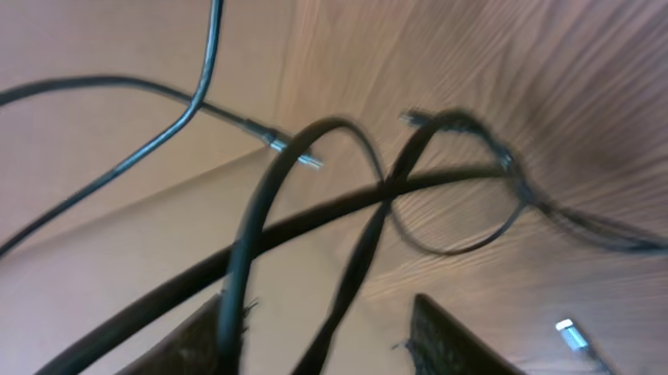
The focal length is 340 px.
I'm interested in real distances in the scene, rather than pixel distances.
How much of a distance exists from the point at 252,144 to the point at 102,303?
41.3cm

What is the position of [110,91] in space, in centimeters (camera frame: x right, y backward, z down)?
(-26.3, -40.0, -11.3)

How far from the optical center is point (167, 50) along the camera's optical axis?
40.2cm

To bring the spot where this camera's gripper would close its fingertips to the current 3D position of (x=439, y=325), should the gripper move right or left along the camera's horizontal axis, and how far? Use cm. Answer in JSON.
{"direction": "right", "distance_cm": 2.4}

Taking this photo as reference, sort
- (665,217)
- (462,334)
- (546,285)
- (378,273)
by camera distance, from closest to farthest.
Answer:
(462,334) → (665,217) → (546,285) → (378,273)

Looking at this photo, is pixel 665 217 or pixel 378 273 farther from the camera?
pixel 378 273

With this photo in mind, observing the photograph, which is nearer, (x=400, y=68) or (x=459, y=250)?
(x=400, y=68)

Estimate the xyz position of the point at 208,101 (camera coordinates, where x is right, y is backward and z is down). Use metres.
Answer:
(-0.191, -0.526, -0.132)

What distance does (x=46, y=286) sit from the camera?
0.603 m

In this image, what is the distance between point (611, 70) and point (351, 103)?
293mm

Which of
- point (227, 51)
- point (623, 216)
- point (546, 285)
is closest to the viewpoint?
point (623, 216)

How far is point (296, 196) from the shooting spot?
811 mm

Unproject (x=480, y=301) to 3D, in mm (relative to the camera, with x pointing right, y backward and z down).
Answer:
(192, -433, 149)

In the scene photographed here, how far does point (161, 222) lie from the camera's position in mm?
711

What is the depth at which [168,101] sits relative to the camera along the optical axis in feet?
1.552

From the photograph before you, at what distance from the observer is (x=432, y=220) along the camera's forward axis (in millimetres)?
437

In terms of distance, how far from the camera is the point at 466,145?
1.115 feet

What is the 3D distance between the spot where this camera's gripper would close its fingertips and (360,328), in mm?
717

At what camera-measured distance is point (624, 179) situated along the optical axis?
0.240m

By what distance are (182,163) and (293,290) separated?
1.172 ft

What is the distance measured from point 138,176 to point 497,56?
567 mm

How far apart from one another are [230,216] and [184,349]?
0.732m

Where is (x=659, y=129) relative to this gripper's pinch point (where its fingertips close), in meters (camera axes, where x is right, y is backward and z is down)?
(0.208, -0.118, -0.071)

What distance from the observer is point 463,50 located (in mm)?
294

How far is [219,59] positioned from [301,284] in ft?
1.645

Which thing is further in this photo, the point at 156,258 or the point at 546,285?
the point at 156,258

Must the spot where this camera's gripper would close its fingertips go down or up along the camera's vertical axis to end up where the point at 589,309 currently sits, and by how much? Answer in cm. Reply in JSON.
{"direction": "down", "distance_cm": 8.1}
